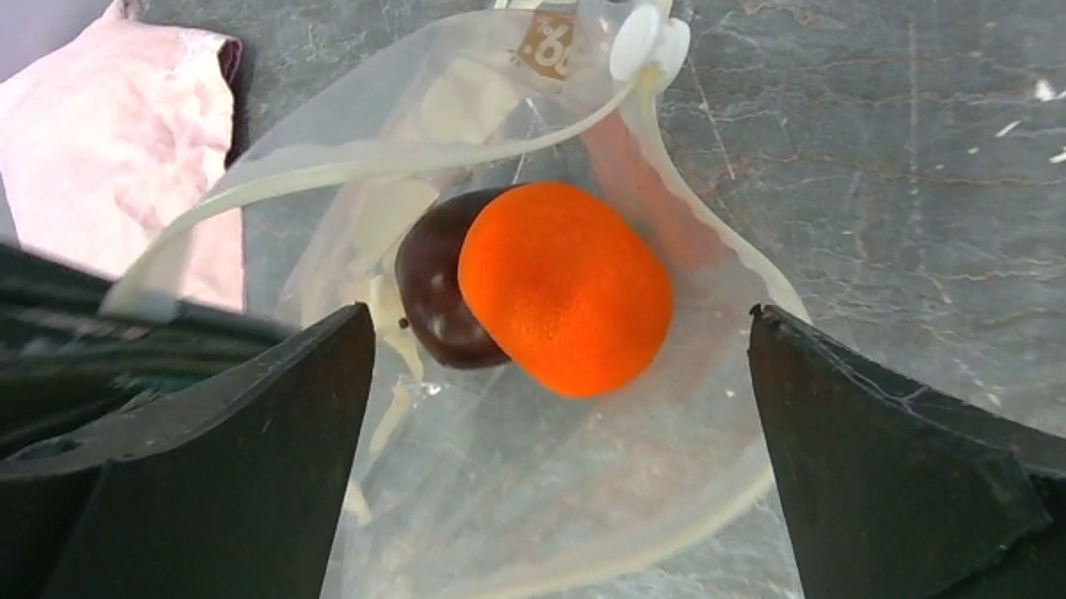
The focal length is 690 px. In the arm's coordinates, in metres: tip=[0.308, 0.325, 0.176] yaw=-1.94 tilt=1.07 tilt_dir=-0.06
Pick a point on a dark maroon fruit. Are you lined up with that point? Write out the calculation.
Dark maroon fruit: pixel (438, 318)
Where the gripper would land if lowered vertically: (750, 310)
Error right in the picture ≈ -0.095 m
Error up in the picture ≈ -0.003 m
Picture right, in the arm's axes = (cos(yaw), sin(yaw)) = (cos(-1.94), sin(-1.94)) = (-0.361, -0.933)
Picture up, in the arm's axes = (-sin(yaw), cos(yaw)) = (0.933, -0.361)
Move = error right · picture right + error up · picture up = -0.095 · (-0.361, -0.933) + (-0.003) · (0.933, -0.361) = (0.031, 0.090) m
Target = tip + move = (0.308, 0.325) + (0.031, 0.090) = (0.339, 0.415) m
Length of the move = √(0.031² + 0.090²) = 0.095 m
Lined up (within 0.02 m)? 0.095 ≥ 0.02, so no
